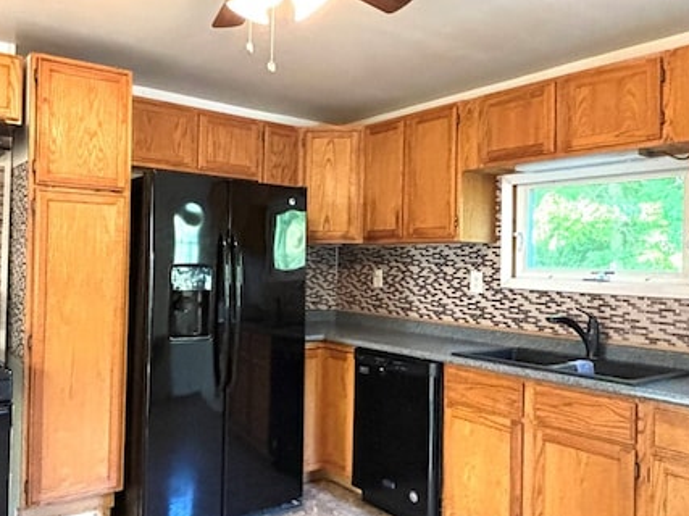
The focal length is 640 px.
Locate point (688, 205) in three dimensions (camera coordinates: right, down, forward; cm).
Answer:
(146, -22, 287)

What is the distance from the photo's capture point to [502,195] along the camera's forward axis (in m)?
3.53

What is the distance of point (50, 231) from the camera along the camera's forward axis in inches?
104

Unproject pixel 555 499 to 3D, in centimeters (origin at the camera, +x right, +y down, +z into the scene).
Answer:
(82, 95, 260)

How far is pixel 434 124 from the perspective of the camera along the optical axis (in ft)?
11.3

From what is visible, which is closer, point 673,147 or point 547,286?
point 673,147

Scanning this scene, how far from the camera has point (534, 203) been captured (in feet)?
11.4

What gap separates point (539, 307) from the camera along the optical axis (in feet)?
11.0

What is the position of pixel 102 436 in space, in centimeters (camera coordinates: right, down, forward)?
(-109, 80, 278)

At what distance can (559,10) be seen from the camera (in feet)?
8.46

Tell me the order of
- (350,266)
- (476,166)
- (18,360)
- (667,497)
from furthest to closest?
1. (350,266)
2. (476,166)
3. (18,360)
4. (667,497)

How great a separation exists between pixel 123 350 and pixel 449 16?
6.62 ft

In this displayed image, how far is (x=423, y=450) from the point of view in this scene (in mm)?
3040

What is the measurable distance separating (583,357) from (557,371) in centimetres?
47

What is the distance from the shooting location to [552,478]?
261 centimetres

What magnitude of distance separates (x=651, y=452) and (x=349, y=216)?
212 cm

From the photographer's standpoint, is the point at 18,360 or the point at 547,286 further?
the point at 547,286

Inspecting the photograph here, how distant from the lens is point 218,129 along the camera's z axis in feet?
11.9

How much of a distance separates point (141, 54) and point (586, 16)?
200 cm

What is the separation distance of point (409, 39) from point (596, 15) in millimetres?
753

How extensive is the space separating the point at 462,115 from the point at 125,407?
7.19ft

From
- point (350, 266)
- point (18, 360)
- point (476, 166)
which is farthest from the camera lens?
point (350, 266)

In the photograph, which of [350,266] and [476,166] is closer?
[476,166]
